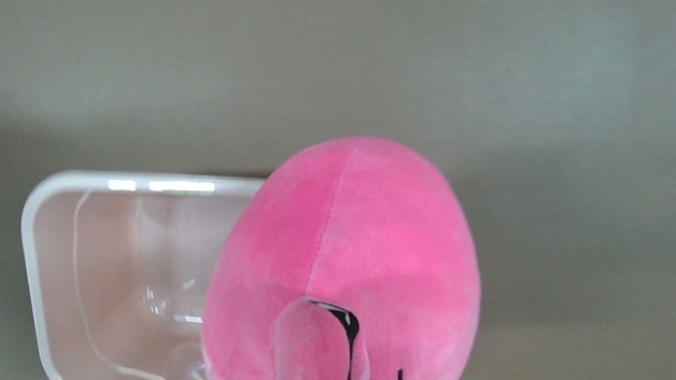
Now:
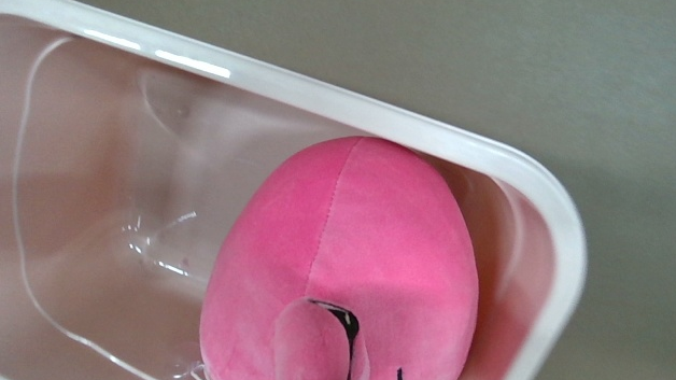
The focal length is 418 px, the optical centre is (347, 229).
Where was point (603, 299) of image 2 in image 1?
hidden
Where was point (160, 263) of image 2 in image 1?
[174, 317]
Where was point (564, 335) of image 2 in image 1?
hidden
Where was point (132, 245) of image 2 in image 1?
[153, 309]
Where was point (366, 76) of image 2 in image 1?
[266, 164]
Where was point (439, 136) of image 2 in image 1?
hidden
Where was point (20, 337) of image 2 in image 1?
[96, 376]
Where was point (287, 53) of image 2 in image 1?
[217, 163]
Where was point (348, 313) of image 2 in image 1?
moved
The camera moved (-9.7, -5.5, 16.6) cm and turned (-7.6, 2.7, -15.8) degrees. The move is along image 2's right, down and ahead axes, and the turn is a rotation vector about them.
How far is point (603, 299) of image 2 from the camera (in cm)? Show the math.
In image 1: hidden, so can't triangulate
Depth ≈ 32.6 cm
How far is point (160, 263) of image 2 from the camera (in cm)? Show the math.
In image 1: (174, 317)
Lens distortion: small
With the camera's turn undone = (174, 317) rotated by (7.6, -2.7, 15.8) degrees = (143, 209)
Parallax in y = 209 - 263 = -54 px
Pixels from centre = 209 - 229 = -20 px
Depth = (focal length * move down - pixels from centre * move ahead) / parallax = (418 * (-5.5) - (-20) * 16.6) / (-54) = (-2299 - (-332)) / (-54) = -1967 / (-54) = 36.4 cm
